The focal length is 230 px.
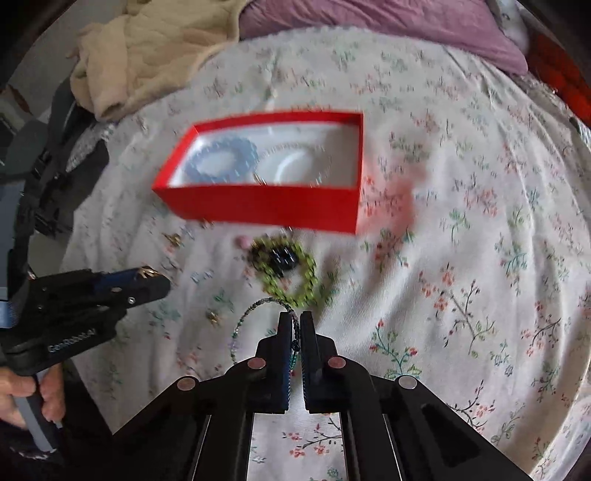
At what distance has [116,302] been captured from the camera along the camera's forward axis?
109 millimetres

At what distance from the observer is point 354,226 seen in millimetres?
168

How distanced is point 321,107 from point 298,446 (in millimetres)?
348

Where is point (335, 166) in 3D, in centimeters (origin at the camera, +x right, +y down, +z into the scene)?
(2.9, -7.0, 15.8)

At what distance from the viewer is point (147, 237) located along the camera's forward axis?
218 mm

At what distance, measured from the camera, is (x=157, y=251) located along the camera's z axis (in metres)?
0.212

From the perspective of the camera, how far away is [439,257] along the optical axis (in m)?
0.153

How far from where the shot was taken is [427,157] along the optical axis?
18.7 cm

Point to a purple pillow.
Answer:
[387,22]

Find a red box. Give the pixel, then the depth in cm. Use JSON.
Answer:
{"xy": [265, 203], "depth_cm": 16.5}

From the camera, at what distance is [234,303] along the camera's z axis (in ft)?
0.587

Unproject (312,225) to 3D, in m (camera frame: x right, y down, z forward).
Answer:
(0.013, -0.028, 0.181)

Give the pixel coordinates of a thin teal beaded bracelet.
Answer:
(251, 325)

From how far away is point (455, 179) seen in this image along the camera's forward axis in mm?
175

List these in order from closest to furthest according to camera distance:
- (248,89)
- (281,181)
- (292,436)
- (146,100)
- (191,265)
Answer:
(292,436)
(281,181)
(191,265)
(248,89)
(146,100)

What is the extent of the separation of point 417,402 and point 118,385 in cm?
27.2

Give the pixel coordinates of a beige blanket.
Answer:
(147, 49)

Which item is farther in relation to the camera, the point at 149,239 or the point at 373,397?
the point at 149,239

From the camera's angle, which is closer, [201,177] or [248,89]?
[201,177]

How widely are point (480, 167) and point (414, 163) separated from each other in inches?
3.40

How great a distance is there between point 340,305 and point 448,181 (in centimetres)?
15.8
